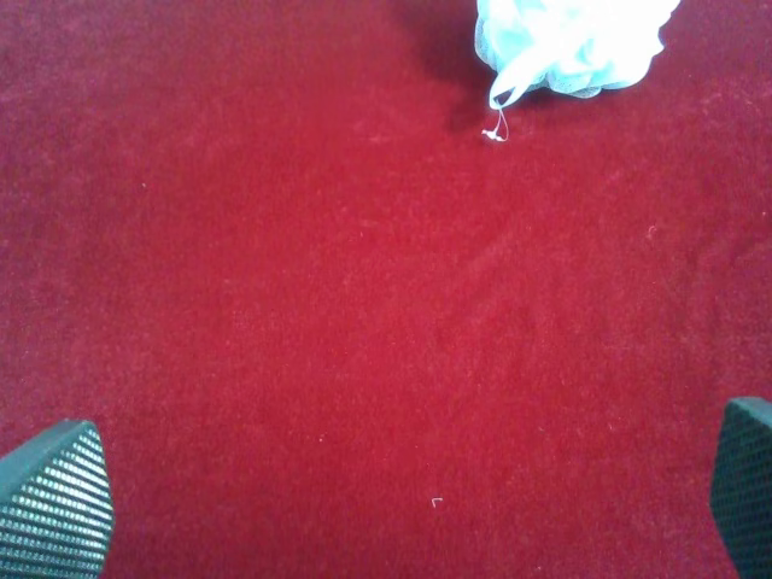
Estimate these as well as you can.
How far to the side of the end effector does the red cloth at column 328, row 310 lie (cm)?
left by 3.5
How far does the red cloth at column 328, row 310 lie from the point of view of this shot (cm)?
41.6
